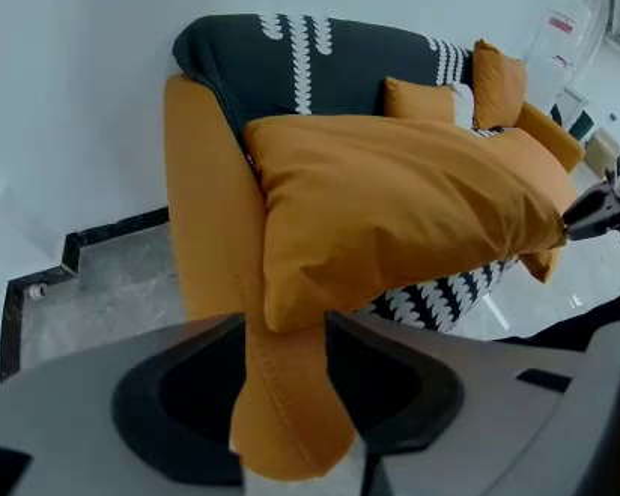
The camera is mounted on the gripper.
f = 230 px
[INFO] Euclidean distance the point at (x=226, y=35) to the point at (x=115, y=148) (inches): 16
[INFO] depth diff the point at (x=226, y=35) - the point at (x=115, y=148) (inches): -5
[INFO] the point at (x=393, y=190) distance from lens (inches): 8
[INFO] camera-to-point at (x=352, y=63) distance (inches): 19
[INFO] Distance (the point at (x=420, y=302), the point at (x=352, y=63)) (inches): 23
